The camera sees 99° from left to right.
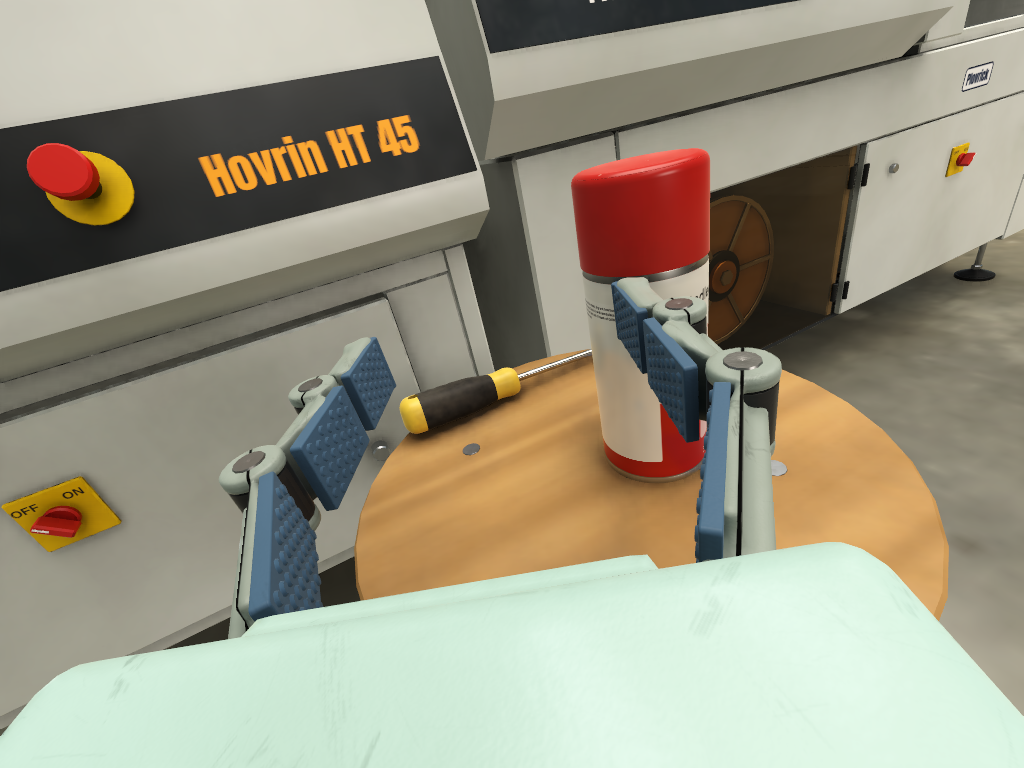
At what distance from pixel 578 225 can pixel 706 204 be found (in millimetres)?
59

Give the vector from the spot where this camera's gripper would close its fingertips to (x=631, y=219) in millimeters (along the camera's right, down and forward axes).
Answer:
(58, -60, 25)

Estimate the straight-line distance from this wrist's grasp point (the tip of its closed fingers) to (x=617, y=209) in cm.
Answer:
8.7

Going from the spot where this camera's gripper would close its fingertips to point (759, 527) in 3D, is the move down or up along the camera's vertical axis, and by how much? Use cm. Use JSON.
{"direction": "down", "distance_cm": 3.6}

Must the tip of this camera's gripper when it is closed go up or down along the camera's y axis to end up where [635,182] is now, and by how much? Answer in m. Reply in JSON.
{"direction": "up", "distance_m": 0.073}

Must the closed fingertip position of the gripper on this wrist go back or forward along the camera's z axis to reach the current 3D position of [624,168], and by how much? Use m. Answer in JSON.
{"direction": "forward", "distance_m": 0.026}

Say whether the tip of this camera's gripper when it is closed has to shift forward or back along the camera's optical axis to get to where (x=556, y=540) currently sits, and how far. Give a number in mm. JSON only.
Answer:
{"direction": "forward", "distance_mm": 76}

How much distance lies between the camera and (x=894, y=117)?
1029mm

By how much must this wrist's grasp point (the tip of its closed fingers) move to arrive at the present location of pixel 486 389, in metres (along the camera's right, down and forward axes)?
(-0.016, 0.017, 0.201)

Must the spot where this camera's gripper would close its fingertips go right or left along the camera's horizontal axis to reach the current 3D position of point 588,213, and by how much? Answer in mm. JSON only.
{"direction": "right", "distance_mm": 41}

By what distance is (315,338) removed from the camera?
0.533m

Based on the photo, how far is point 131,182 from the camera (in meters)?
0.389

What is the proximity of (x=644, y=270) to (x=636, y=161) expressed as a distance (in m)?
0.054

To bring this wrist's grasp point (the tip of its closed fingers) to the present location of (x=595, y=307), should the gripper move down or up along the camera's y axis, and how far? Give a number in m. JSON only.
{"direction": "up", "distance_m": 0.028}

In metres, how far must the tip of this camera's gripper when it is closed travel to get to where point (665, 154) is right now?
0.132

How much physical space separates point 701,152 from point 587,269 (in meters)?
0.070

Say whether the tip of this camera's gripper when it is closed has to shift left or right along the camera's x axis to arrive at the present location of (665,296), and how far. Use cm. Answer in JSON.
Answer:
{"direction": "right", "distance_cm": 7.9}

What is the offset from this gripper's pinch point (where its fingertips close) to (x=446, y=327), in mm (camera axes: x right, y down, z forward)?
(-87, -67, 451)

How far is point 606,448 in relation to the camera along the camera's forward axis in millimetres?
287

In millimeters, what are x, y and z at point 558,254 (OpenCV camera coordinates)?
(83, -231, 788)
